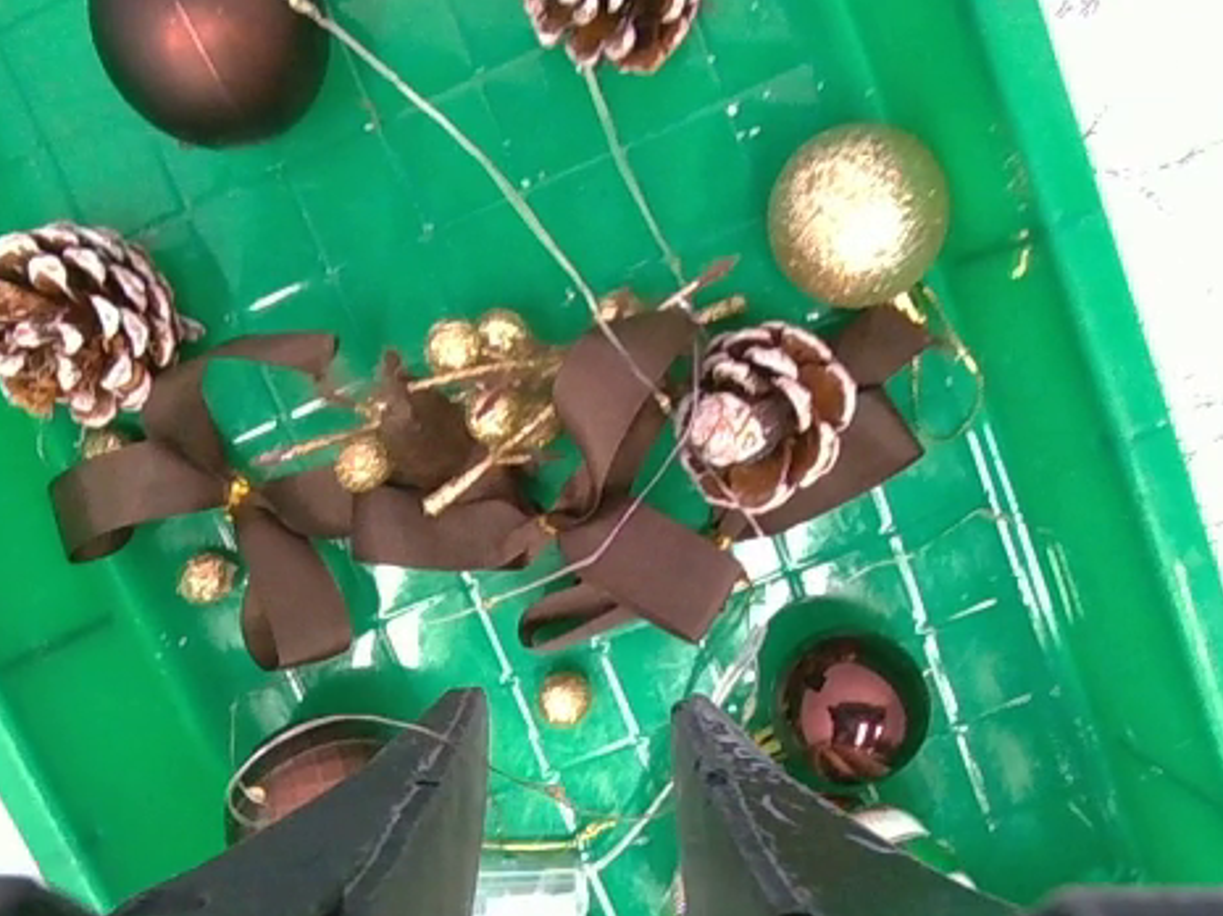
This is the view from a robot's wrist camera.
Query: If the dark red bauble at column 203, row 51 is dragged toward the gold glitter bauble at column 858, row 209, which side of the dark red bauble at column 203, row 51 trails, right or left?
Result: left
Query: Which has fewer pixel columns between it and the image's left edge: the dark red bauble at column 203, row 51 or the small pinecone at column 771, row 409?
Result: the dark red bauble
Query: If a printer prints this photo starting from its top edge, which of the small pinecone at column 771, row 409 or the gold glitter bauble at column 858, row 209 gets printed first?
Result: the gold glitter bauble
